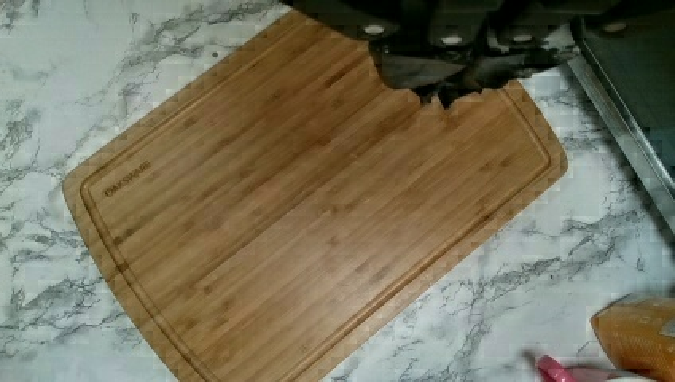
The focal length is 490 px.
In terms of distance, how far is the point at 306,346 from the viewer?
0.44 meters

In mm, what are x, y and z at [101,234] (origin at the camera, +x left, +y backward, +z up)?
(227, -458, -45)

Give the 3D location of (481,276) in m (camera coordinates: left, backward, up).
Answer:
(-0.128, -0.463, -0.085)

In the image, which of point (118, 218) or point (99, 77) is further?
point (99, 77)

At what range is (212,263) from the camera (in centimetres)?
45.0

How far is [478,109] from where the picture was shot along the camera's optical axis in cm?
47.6

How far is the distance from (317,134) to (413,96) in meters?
0.10

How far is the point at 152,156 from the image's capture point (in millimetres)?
469

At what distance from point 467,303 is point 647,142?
219mm

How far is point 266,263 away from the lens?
44.9cm

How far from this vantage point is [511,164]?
0.47m

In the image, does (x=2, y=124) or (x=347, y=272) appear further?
(x=2, y=124)

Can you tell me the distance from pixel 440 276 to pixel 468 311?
0.144 ft

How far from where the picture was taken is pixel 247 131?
1.545 ft

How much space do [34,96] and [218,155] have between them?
0.20 m

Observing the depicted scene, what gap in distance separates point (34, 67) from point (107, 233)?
0.19m

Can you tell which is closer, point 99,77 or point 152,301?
point 152,301

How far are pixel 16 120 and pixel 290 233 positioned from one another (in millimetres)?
297

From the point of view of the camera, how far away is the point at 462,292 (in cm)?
46.1

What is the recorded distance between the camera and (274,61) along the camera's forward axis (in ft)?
1.58

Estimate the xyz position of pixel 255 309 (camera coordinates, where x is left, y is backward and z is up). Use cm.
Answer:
(8.1, -44.3, -11.1)
